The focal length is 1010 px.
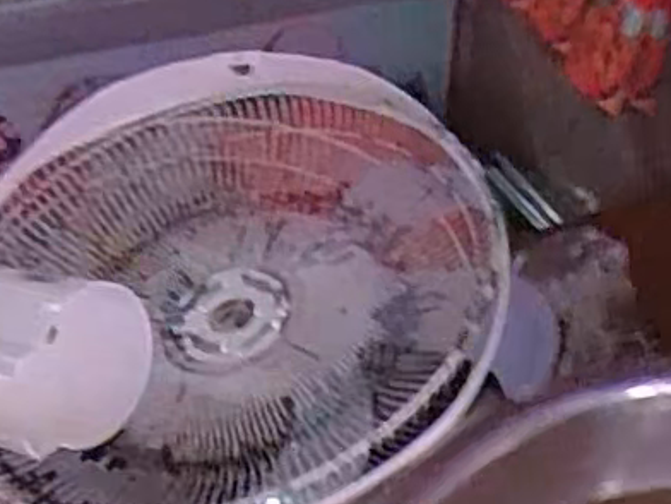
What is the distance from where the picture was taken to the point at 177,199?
933mm

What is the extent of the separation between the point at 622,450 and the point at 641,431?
0.82 inches

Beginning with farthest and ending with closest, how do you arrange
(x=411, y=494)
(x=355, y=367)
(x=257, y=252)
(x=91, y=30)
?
(x=91, y=30), (x=257, y=252), (x=355, y=367), (x=411, y=494)

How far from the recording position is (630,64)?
46.08 inches

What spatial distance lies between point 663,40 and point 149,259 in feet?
2.072

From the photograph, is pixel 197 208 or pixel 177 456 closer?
pixel 177 456

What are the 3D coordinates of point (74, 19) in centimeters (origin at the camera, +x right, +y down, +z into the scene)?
(-37.0, -32.8, 150.9)

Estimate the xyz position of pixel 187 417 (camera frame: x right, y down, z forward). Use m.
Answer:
(-0.111, 0.125, 0.762)

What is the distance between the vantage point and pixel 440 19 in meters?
1.525

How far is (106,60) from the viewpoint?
148.8cm

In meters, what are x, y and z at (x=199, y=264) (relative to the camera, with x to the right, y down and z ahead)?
(-0.112, 0.012, 0.850)

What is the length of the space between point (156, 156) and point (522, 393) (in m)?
0.405

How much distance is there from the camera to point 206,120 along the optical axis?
0.938 meters

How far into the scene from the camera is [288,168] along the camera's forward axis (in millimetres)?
931

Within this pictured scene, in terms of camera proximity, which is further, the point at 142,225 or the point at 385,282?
the point at 142,225

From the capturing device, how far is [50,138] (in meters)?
0.922

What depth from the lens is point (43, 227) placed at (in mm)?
905

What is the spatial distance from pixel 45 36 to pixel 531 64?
0.691 meters

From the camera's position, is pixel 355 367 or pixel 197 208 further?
pixel 197 208

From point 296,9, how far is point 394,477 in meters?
0.983

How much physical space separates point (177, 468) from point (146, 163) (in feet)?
1.052

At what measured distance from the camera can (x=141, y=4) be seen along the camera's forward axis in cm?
150.2

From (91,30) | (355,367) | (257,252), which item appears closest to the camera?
(355,367)
